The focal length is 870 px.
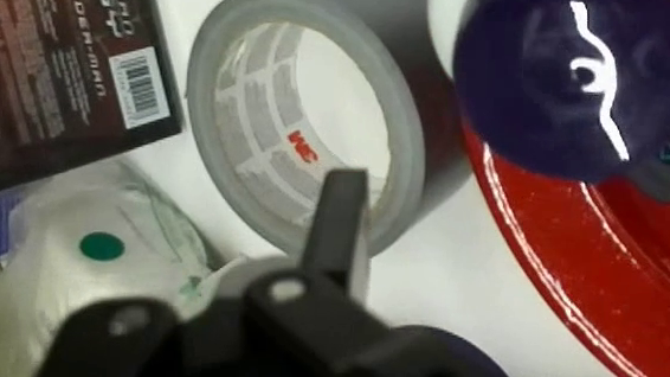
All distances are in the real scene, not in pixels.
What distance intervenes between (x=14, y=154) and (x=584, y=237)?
0.760ft

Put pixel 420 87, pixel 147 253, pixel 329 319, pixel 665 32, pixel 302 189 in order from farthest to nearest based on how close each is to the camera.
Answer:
pixel 147 253
pixel 302 189
pixel 420 87
pixel 665 32
pixel 329 319

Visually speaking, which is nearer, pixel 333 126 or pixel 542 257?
pixel 542 257

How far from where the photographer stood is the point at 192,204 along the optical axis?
0.426m

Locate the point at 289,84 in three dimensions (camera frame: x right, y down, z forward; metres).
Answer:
(-0.018, -0.042, 0.354)

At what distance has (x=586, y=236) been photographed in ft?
0.926

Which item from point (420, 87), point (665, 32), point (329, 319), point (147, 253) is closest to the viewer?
point (329, 319)

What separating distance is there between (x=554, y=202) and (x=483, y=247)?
0.185 ft

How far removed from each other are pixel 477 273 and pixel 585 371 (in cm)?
5.5

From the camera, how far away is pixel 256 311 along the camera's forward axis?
0.370 ft

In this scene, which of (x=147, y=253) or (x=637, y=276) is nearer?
(x=637, y=276)

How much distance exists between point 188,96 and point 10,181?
3.80 inches

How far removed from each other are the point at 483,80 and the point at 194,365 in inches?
3.17

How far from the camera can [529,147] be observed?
0.549ft

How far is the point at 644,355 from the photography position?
0.932ft

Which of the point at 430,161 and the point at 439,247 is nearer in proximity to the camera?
the point at 430,161

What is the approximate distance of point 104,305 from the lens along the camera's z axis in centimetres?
11.2

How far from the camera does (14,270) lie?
0.429 m

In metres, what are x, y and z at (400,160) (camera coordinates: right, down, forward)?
(0.021, -0.009, 0.280)

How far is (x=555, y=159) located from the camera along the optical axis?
0.166 meters

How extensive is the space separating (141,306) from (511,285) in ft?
0.782

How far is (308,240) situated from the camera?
5.17 inches

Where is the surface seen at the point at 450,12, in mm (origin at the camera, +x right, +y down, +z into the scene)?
(24, -36, 177)
